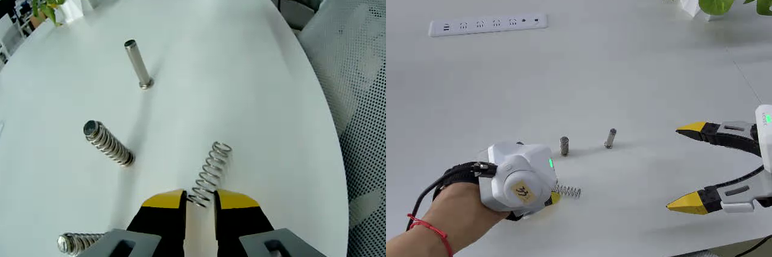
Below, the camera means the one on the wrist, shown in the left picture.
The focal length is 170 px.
The physical width of the loose spring at pixel x=211, y=169 comes out to 1.8 centimeters.
The estimated depth of the bare pin at pixel x=139, y=64 from the camera is 15.8 centimeters.
The straight-line distance between the bare pin at pixel x=139, y=64 and the loose spring at pixel x=211, y=169 is 11.8 centimeters.
